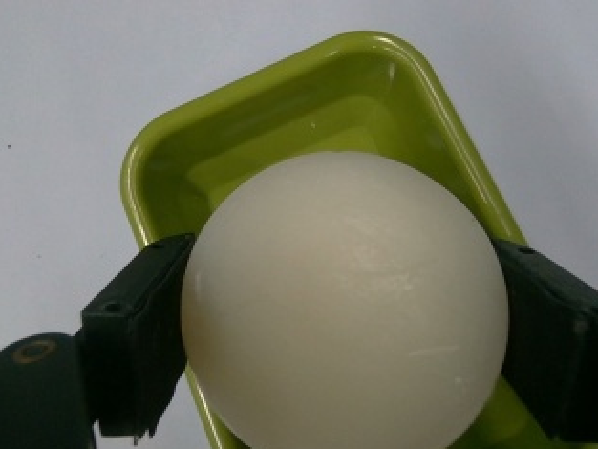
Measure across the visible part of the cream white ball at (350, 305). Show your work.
Physical size ~ 6.1 cm
Opposite edges: (182, 305), (505, 305)
Size in pixels = 505 - 182 = 323 px
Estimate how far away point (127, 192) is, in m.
0.11
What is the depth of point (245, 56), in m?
0.16
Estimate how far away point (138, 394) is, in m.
0.07
